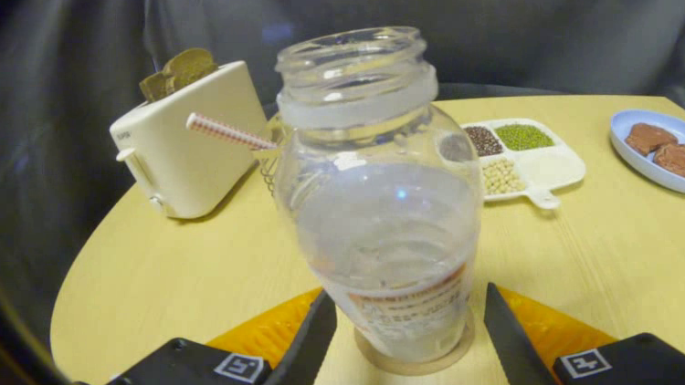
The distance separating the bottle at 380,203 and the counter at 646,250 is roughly 25.6 centimetres.
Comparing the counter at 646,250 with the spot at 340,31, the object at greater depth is the spot at 340,31.
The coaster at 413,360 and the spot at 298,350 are 9.3 centimetres apart.
